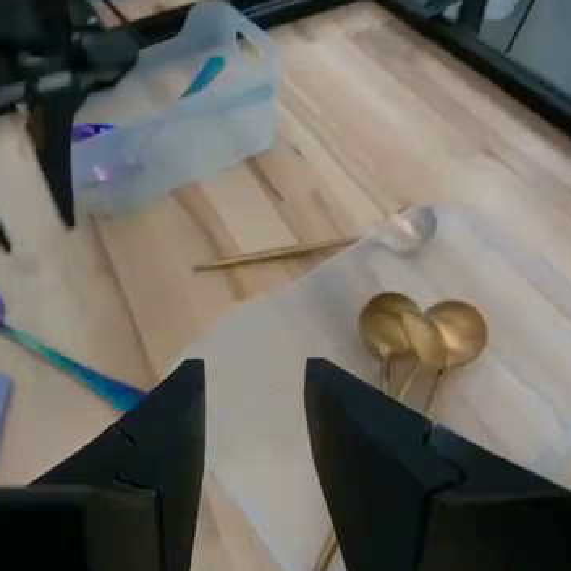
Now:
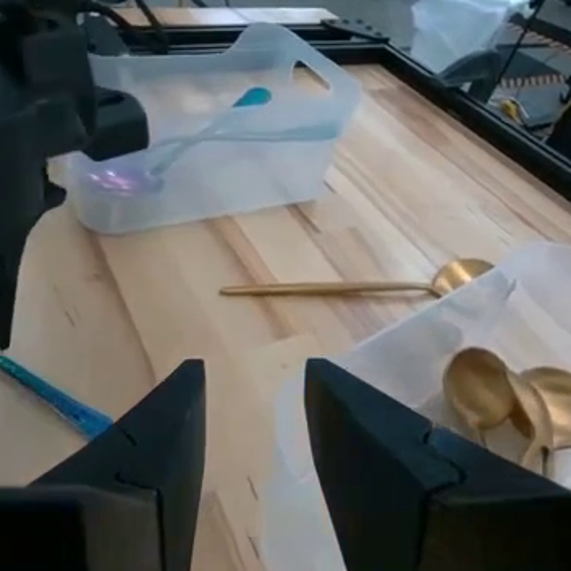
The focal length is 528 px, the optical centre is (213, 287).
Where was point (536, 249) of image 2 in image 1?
[491, 181]
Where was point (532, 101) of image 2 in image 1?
out of view
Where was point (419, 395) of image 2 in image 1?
[349, 334]
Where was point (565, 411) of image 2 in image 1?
[458, 338]
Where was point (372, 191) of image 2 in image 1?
[339, 148]
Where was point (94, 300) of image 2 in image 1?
[100, 289]
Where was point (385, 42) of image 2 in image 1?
out of view
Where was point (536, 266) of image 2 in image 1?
[487, 198]
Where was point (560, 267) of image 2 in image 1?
[513, 195]
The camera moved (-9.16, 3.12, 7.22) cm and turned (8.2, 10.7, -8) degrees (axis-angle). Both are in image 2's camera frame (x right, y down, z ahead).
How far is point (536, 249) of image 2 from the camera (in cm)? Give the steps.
Same point in image 1: (491, 181)
Lens distortion: small
Corrected for the turn = (491, 181) rotated by (-8.2, -10.7, 8) degrees = (378, 292)
Shift in x = 378 - 536 = -158 px
Pixels from centre = 378 - 213 = 165 px
Depth = (focal length × move right - pixels from centre × move ahead) / shift = (528 × (-9.16) - 165 × 7.22) / (-158) = (-4836.48 - 1191.3) / (-158) = -6027.78 / (-158) = 38.2 cm
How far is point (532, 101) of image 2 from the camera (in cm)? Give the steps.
Same point in image 1: out of view, so can't triangulate
Estimated depth ≈ 275.2 cm
